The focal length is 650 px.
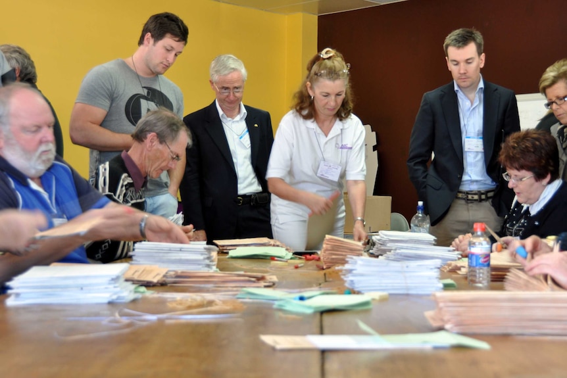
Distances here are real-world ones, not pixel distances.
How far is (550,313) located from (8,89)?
1840 millimetres

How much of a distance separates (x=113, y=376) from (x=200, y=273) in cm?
103

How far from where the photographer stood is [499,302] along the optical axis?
1.50 meters

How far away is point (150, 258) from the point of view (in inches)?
95.5

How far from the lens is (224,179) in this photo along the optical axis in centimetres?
414

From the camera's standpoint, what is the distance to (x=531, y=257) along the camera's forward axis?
7.54 ft

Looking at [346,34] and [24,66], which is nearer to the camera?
[24,66]

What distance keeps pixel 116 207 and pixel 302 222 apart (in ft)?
5.05

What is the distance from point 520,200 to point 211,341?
223cm

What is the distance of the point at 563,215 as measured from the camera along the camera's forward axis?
3.05 meters

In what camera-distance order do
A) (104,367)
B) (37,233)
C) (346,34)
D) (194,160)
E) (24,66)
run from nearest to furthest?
(104,367) → (37,233) → (24,66) → (194,160) → (346,34)

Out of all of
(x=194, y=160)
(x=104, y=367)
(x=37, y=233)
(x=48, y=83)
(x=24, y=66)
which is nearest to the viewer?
(x=104, y=367)

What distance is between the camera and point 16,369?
124 cm

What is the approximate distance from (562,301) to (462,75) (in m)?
2.61

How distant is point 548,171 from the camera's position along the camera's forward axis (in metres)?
3.14

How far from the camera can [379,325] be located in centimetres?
160

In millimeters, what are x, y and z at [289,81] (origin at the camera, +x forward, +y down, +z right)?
(7926, -1314, 76)

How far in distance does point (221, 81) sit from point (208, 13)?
3.25 m

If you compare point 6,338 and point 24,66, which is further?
point 24,66

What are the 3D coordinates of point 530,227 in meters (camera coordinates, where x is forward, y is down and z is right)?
(3.14, 0.18, 1.19)

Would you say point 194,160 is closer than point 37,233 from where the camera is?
No

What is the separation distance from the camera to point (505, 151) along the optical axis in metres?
3.25

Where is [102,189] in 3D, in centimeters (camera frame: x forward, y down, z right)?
(290, 0, -81)
